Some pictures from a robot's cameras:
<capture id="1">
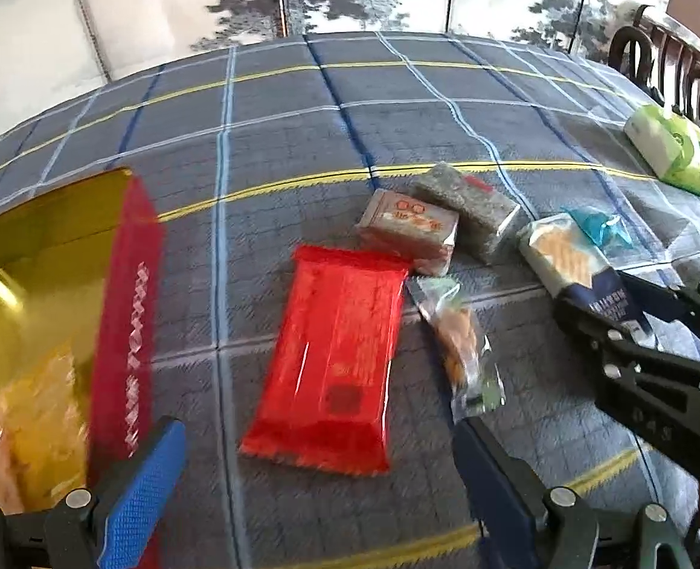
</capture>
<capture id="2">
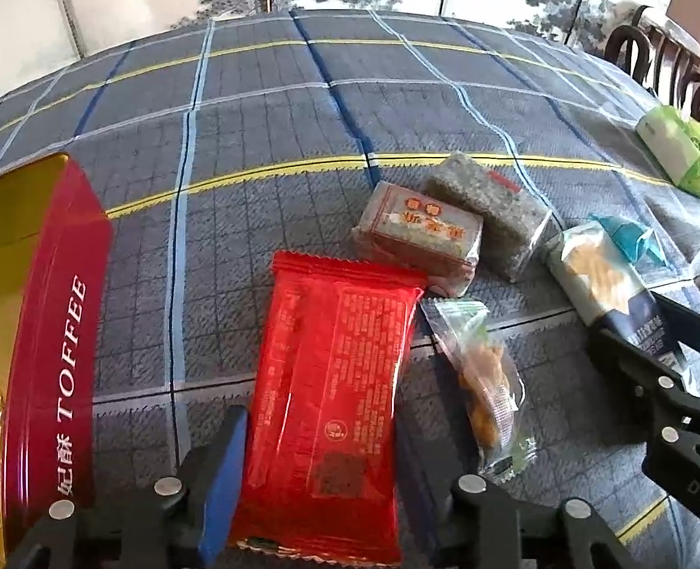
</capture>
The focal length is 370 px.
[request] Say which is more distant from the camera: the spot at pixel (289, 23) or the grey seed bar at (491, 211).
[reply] the spot at pixel (289, 23)
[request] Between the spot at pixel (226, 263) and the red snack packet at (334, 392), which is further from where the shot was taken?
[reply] the spot at pixel (226, 263)
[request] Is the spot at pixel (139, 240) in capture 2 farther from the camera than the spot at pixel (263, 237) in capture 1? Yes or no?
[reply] no
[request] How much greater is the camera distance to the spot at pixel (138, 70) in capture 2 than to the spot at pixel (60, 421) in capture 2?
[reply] ~19.7 centimetres
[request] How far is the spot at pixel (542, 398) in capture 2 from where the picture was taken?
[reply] ~13.5 centimetres
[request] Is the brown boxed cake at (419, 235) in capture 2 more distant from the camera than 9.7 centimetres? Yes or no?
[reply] yes
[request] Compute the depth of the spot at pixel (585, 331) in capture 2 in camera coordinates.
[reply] ~15.5 centimetres
